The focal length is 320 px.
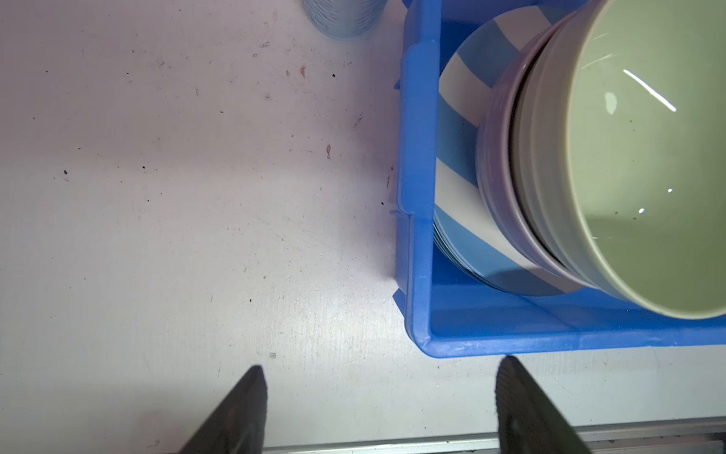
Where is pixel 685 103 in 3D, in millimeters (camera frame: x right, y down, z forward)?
(188, -68, 181)

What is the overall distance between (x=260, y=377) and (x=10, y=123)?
288 mm

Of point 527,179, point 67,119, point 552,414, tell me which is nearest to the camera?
point 552,414

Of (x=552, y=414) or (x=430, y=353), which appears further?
(x=430, y=353)

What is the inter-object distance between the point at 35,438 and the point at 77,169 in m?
0.194

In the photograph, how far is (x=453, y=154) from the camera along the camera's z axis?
0.229m

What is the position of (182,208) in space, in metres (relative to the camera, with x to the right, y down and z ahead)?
(-0.143, -0.014, 0.251)

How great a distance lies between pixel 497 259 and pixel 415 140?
119 millimetres

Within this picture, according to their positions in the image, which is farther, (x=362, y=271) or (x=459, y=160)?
(x=362, y=271)

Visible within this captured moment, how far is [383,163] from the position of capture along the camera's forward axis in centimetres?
27.1

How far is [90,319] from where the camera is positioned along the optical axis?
0.249m

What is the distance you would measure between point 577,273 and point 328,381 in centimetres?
20.9

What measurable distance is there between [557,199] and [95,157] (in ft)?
1.009

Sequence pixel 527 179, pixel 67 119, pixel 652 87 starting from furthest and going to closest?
pixel 67 119
pixel 652 87
pixel 527 179

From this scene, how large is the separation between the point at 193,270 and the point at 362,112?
183mm

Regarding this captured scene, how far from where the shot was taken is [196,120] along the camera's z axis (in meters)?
0.246

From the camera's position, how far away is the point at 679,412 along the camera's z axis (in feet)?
1.111

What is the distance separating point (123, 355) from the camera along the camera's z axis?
25.6 centimetres

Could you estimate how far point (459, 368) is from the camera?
299 mm

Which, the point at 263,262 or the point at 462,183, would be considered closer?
the point at 462,183

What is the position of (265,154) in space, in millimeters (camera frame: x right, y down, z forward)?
(-79, -56, 257)

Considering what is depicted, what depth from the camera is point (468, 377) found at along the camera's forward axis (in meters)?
0.301

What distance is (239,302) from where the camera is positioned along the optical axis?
264 millimetres
